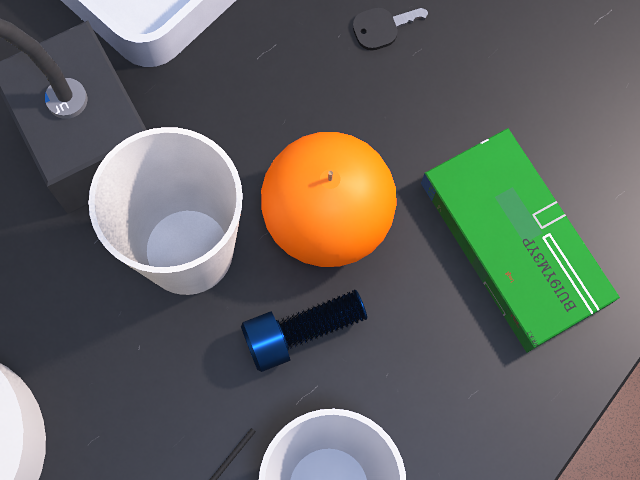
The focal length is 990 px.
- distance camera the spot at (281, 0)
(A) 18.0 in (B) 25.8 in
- B
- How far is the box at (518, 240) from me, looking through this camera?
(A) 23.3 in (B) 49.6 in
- A
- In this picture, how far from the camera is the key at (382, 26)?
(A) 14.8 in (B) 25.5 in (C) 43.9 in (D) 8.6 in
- B
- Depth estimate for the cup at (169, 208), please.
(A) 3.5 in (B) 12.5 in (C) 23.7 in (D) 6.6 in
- C
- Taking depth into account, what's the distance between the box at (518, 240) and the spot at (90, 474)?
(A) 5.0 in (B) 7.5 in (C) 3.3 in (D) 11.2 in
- D
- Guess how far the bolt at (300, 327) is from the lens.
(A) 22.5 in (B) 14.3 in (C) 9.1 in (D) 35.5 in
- A
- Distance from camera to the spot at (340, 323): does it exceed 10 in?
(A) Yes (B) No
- A
